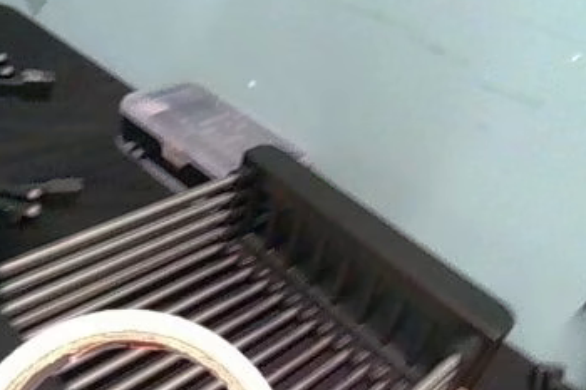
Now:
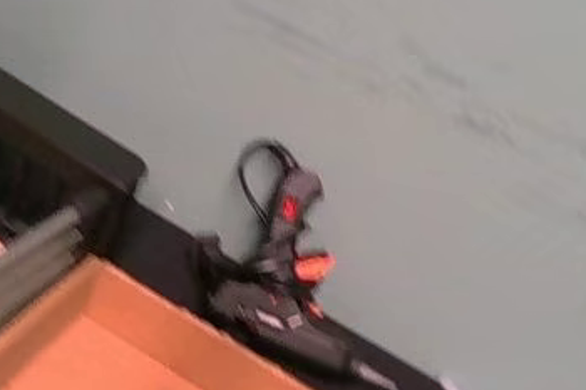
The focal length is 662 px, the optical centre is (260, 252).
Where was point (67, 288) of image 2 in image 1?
out of view
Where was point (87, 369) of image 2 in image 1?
out of view
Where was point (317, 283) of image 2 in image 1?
out of view
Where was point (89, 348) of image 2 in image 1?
out of view
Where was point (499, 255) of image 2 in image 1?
out of view
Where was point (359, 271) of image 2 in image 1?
out of view
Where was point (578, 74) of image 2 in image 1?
out of view
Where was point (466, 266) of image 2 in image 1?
out of view
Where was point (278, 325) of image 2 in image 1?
out of view
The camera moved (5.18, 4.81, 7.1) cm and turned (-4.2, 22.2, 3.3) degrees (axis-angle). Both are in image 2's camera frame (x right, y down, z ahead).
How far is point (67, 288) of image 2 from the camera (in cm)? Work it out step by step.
Match in image 1: out of view, so can't triangulate
Depth by eye ≈ 32.6 cm
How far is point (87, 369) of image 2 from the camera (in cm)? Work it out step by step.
Match in image 1: out of view, so can't triangulate
Depth by eye ≈ 34.3 cm
